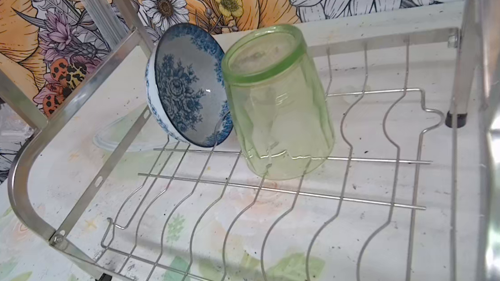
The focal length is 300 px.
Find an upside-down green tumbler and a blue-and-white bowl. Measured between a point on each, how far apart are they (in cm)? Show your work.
Upside-down green tumbler: pixel (279, 104), depth ≈ 21.1 cm
Blue-and-white bowl: pixel (185, 95), depth ≈ 35.7 cm
Gap in the image plane ≈ 9.0 cm
Depth gap = 35.7 - 21.1 = 14.6 cm
Total distance = √(gap in the image plane² + depth gap²) = √(9.0² + 14.6²) = 17.2 cm
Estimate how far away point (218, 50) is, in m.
0.34
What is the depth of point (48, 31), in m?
0.68
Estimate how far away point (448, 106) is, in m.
0.30
